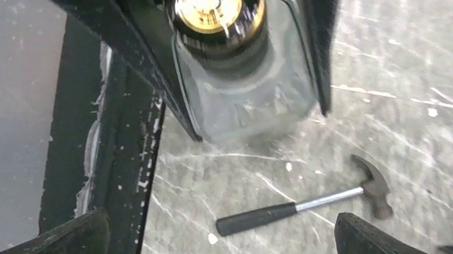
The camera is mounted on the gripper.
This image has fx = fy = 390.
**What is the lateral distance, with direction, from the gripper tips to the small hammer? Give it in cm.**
Right 0.5 cm

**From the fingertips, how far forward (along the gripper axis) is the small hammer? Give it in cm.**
About 12.7 cm

